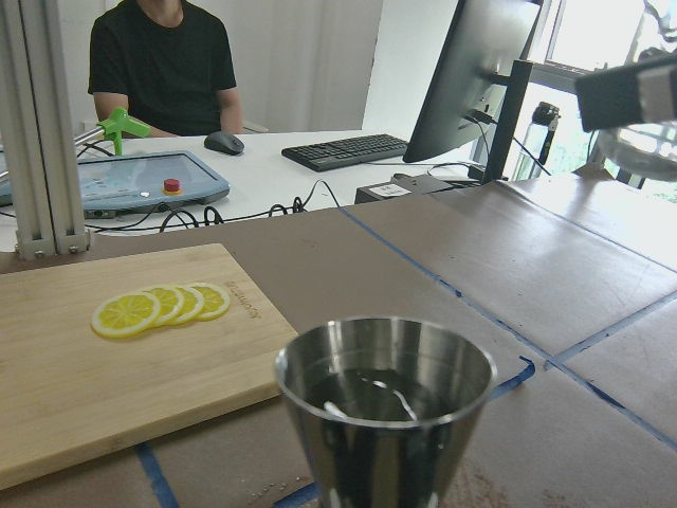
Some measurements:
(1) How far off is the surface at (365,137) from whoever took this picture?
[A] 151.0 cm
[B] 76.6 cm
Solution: A
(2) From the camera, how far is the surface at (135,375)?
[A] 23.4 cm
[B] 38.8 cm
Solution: B
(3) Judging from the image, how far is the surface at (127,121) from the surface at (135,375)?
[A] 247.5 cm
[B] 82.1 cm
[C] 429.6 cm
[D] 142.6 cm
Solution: B
